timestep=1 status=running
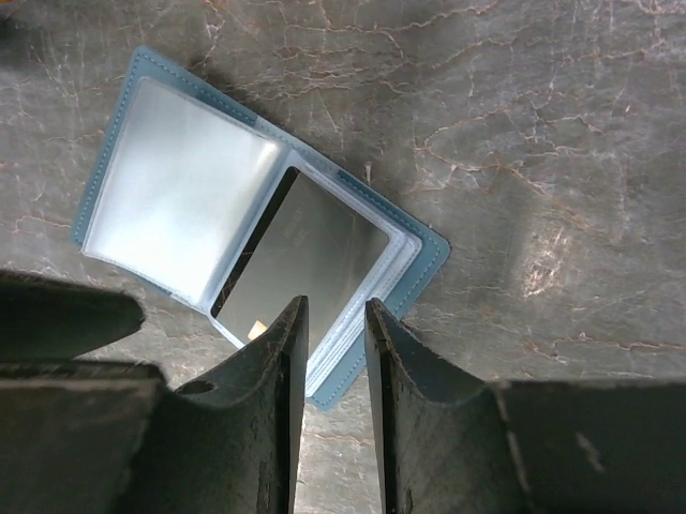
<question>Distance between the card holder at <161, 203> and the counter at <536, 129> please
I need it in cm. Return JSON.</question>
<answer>{"estimate_cm": 15.7}</answer>
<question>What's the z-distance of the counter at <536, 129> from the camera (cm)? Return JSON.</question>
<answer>{"estimate_cm": 15.4}</answer>
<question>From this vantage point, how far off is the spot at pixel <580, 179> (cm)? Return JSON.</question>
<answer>{"estimate_cm": 15.2}</answer>
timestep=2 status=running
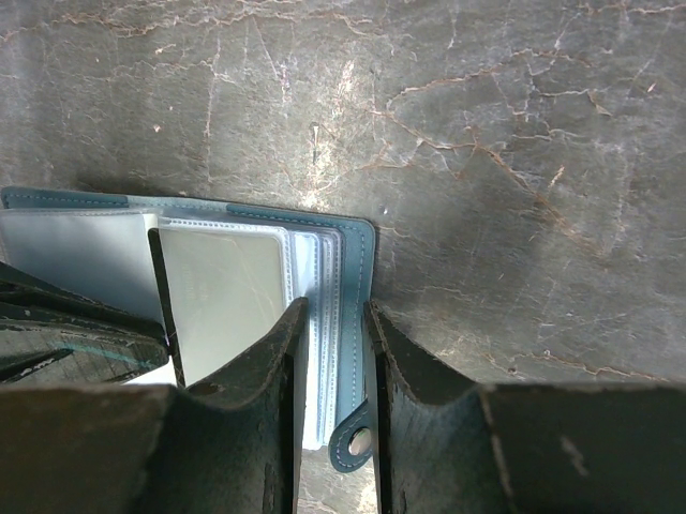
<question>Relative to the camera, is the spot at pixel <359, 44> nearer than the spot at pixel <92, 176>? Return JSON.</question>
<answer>{"estimate": true}</answer>
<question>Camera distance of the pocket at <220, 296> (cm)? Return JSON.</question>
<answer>{"estimate_cm": 16.1}</answer>
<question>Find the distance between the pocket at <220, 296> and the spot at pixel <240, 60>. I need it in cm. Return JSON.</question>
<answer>{"estimate_cm": 8.5}</answer>
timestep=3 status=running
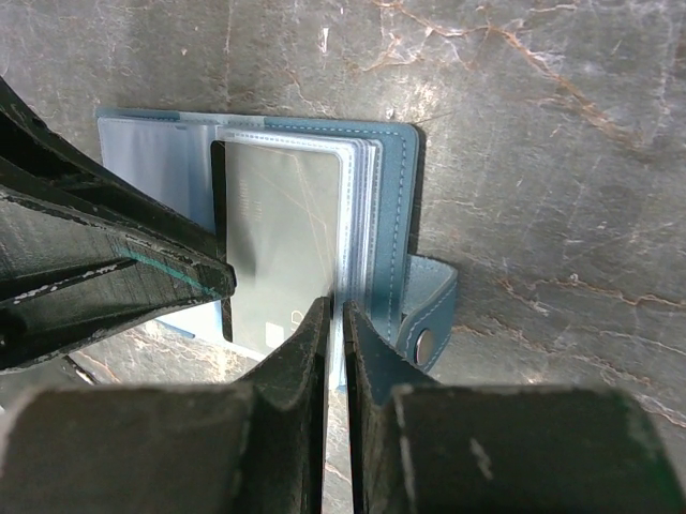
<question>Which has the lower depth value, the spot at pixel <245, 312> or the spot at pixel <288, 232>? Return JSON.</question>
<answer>{"estimate": "spot at pixel <288, 232>"}</answer>
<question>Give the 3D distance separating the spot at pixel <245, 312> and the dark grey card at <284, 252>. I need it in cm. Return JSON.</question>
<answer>{"estimate_cm": 3.6}</answer>
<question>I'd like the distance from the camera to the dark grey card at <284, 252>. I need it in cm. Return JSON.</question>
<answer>{"estimate_cm": 15.2}</answer>
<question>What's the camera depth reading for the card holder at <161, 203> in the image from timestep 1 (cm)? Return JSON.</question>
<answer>{"estimate_cm": 18.6}</answer>
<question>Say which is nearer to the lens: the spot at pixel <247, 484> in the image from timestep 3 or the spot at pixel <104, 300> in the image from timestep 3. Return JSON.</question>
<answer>{"estimate": "spot at pixel <247, 484> in the image from timestep 3"}</answer>
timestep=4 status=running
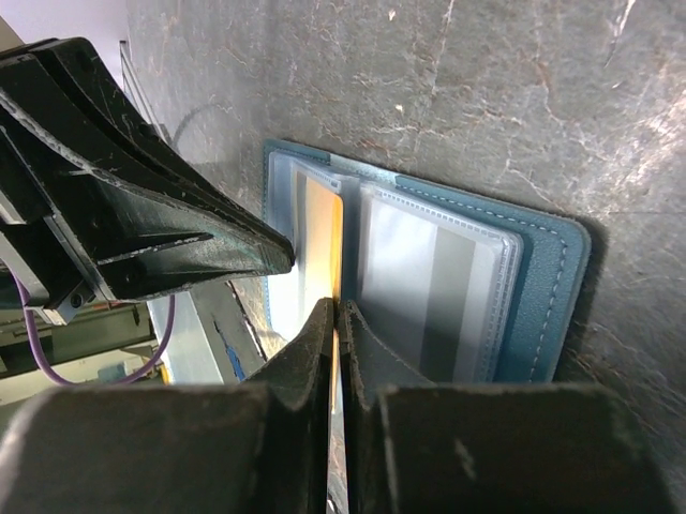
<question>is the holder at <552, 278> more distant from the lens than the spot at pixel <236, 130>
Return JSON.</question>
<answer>{"estimate": false}</answer>
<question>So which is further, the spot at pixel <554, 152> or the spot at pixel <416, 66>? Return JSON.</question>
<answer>{"estimate": "spot at pixel <416, 66>"}</answer>
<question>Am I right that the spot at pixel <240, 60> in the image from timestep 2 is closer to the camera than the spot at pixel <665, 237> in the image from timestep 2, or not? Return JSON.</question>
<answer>{"estimate": false}</answer>
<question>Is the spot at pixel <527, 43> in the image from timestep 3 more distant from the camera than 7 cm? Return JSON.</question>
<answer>{"estimate": true}</answer>
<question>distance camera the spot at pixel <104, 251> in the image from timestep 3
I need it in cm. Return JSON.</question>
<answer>{"estimate_cm": 13.8}</answer>
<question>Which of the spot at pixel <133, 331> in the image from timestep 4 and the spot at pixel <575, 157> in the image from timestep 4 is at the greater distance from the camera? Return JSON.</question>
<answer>{"estimate": "spot at pixel <133, 331> in the image from timestep 4"}</answer>
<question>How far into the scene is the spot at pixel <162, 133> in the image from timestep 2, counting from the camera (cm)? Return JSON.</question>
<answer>{"estimate_cm": 16.1}</answer>
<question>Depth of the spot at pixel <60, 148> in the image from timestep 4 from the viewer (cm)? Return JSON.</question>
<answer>{"estimate_cm": 14.3}</answer>
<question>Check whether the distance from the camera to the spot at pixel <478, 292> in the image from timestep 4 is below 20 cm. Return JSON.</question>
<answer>{"estimate": true}</answer>
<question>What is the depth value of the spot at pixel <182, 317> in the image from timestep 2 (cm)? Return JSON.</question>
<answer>{"estimate_cm": 17.0}</answer>
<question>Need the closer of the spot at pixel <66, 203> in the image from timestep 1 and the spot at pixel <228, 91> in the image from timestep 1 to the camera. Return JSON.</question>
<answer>{"estimate": "spot at pixel <228, 91> in the image from timestep 1"}</answer>
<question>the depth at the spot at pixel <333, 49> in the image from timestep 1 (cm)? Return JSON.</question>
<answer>{"estimate_cm": 17.4}</answer>
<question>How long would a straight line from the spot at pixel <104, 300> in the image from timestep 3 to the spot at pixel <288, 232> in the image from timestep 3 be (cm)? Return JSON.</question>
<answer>{"estimate_cm": 6.9}</answer>
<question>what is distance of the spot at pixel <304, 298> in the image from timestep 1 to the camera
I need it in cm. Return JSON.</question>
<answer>{"estimate_cm": 15.7}</answer>
